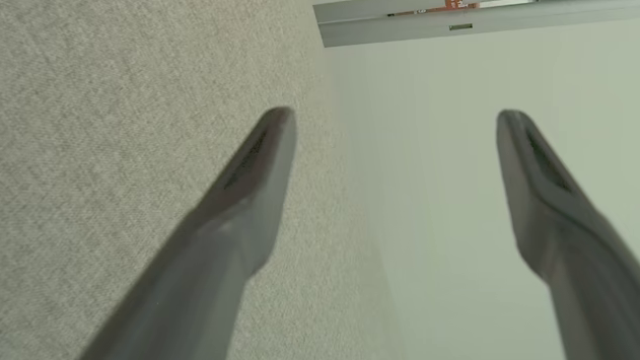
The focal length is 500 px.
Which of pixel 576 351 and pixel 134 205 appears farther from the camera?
pixel 134 205

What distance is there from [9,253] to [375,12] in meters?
0.650

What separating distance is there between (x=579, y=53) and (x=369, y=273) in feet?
1.503

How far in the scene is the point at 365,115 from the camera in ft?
2.787

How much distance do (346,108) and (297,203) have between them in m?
0.520

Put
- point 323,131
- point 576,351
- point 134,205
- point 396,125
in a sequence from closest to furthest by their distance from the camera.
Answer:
point 576,351 → point 134,205 → point 323,131 → point 396,125

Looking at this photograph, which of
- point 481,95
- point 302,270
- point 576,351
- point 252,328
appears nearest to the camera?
point 576,351

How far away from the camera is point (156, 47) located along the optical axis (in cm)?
21.3

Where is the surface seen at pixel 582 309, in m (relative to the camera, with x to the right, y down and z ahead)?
(0.036, 0.018, 0.068)

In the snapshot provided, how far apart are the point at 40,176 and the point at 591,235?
0.160m

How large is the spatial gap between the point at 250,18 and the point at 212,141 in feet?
0.278

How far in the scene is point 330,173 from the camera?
1.406 ft

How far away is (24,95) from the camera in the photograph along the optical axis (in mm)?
161

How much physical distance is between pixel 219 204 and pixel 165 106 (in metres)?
0.148

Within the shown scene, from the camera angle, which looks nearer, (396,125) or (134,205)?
(134,205)

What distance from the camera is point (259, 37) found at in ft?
0.984

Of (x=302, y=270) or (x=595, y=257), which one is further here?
(x=302, y=270)

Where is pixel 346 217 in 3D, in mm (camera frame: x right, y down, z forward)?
(26, 34, 480)

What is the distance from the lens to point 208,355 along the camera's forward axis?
74 mm

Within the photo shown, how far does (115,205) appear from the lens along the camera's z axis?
0.197 m

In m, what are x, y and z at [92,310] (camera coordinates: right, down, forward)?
(-0.079, 0.045, 0.191)

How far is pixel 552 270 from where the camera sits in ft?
0.257

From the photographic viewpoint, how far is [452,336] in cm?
120.1
